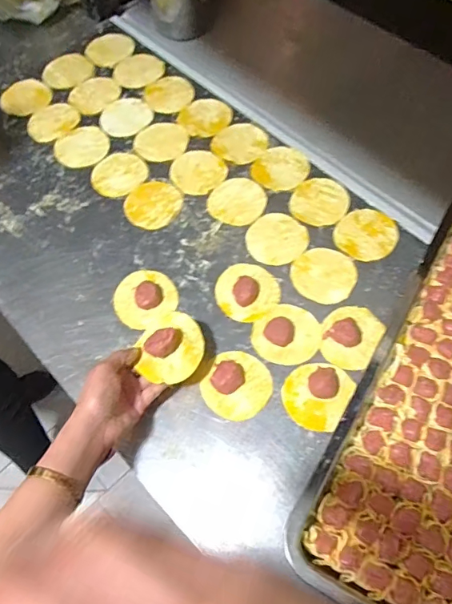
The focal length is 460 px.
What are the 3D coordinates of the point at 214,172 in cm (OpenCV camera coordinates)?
(-1.8, -19.4, 70.6)

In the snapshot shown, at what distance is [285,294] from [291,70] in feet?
1.54

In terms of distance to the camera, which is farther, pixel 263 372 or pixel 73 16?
pixel 73 16

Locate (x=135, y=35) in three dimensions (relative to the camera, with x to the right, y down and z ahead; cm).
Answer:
(-16.4, -48.4, 86.3)

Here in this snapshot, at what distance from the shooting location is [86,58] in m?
0.83

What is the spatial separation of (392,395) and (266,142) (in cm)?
43.5

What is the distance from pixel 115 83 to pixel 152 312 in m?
0.45

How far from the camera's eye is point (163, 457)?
20.55 inches

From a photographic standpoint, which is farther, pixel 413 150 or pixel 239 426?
pixel 413 150

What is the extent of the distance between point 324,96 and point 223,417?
0.61 metres

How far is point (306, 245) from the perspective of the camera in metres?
0.65

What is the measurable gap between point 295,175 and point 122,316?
32.8 cm

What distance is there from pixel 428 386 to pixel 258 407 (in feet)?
0.63

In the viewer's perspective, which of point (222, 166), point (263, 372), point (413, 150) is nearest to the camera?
point (263, 372)

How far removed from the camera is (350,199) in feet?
2.21

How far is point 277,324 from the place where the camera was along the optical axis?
23.05 inches

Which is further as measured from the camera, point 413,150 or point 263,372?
point 413,150

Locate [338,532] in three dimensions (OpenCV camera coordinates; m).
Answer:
(0.111, 0.227, 0.449)

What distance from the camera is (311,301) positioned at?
1.967 feet

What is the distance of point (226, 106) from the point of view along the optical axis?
0.77 meters

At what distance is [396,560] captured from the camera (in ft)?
1.43

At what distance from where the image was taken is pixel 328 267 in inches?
24.40

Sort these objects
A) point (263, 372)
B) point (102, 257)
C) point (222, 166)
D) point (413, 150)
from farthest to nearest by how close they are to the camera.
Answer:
point (413, 150) → point (222, 166) → point (102, 257) → point (263, 372)
